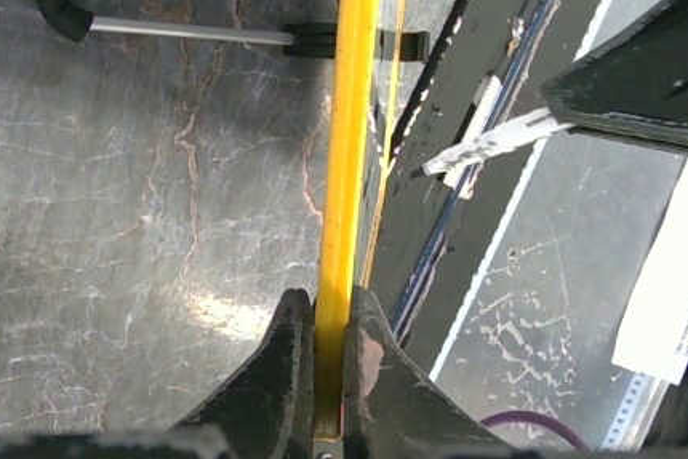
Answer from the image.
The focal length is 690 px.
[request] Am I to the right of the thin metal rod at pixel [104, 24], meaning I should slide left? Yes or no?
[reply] yes
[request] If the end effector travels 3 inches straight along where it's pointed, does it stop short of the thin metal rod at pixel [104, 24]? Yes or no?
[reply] yes
